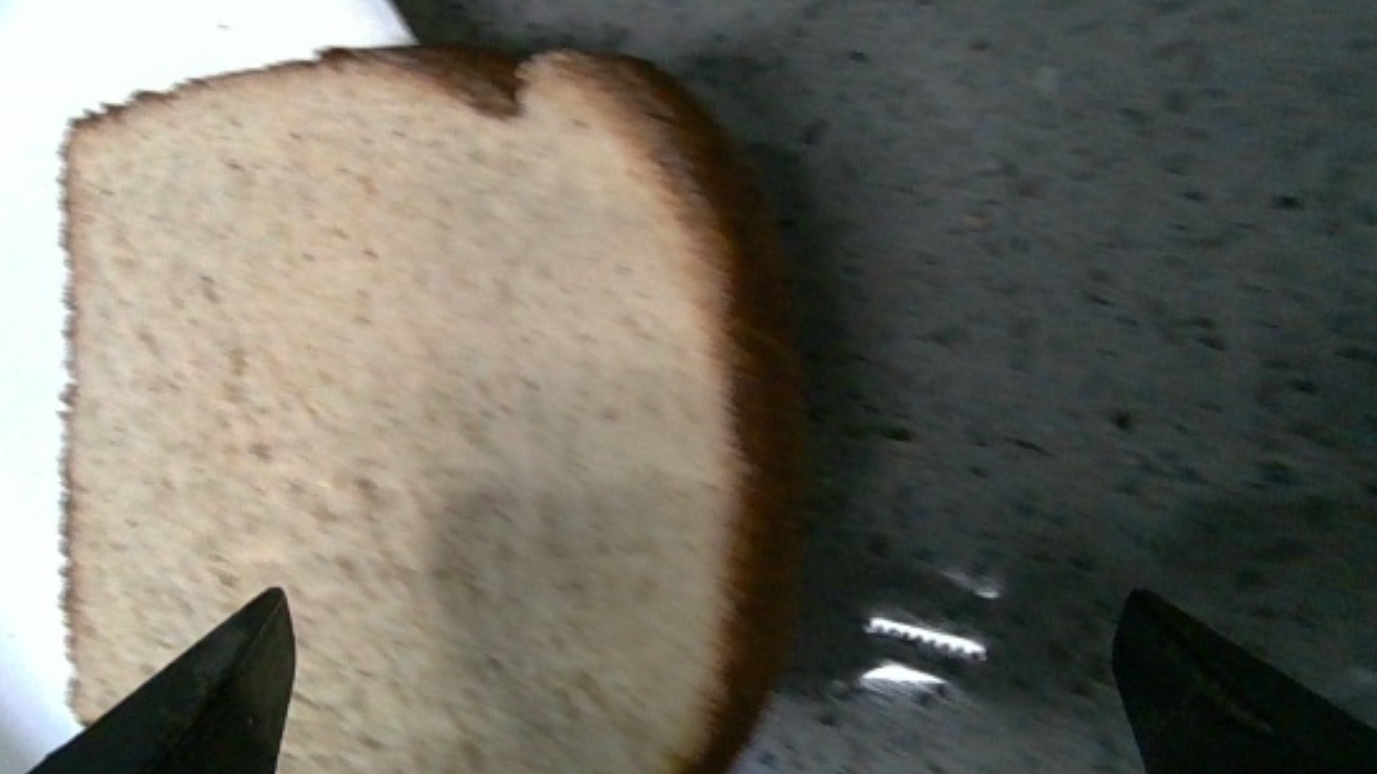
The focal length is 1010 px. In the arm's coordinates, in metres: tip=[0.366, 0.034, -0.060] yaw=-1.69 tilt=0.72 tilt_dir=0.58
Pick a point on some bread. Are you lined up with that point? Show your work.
Bread: at (399, 434)
Going straight down, the gripper lands at: (696, 611)
Gap right in the picture ≈ -0.043 m
Gap up in the picture ≈ 0.017 m
Picture right, in the arm's axes = (cos(yaw), sin(yaw)) = (cos(-1.69), sin(-1.69)) = (-0.119, -0.993)
Picture up, in the arm's axes = (-sin(yaw), cos(yaw)) = (0.993, -0.119)
Move = gap right × picture right + gap up × picture up = -0.043 × (-0.119, -0.993) + 0.017 × (0.993, -0.119) = (0.022, 0.041) m
Goal = tip + move = (0.366, 0.034) + (0.022, 0.041) = (0.388, 0.075) m
Length of the move = √(0.022² + 0.041²) = 0.047 m
Lined up (within 0.02 m)? 0.047 ≥ 0.02, so no
